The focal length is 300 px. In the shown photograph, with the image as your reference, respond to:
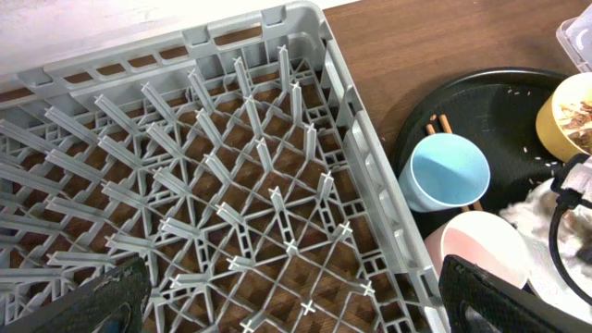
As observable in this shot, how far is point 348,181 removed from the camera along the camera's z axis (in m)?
0.374

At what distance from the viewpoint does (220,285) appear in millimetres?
336

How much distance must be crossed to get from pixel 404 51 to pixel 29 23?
0.504m

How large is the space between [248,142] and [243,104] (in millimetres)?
56

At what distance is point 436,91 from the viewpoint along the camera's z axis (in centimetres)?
41.2

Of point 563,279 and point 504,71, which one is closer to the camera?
point 563,279

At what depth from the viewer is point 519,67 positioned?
41.0 cm

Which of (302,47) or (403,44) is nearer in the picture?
(302,47)

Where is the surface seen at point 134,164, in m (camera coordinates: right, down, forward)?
(-0.203, -0.004, 0.373)

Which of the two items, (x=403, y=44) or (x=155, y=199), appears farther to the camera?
(x=403, y=44)

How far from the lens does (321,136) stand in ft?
1.302

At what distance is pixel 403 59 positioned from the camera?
0.447 metres

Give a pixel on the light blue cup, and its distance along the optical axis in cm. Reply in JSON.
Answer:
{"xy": [447, 171], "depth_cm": 34.0}

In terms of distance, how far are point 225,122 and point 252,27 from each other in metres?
0.128

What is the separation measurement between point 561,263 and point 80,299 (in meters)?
0.431

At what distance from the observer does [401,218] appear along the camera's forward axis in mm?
269

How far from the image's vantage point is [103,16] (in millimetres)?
391

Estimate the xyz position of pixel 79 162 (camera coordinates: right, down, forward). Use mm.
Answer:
(-252, -6, 345)
